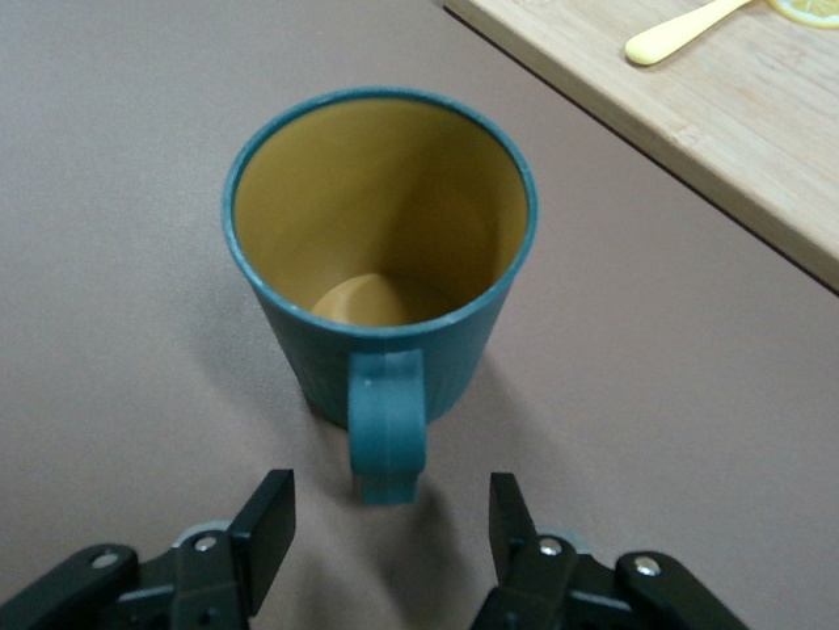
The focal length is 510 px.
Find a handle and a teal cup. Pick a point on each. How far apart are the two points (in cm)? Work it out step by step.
Handle: at (386, 423), depth ≈ 11.5 cm
Teal cup: at (380, 204), depth ≈ 19.0 cm
Offset across the image ≈ 6.7 cm
Depth offset = 19.0 - 11.5 = 7.5 cm
Total distance = √(offset across the image² + depth offset²) = √(6.7² + 7.5²) = 10.1 cm
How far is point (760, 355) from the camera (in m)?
0.23
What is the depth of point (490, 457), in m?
0.20
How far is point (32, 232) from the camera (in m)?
0.23
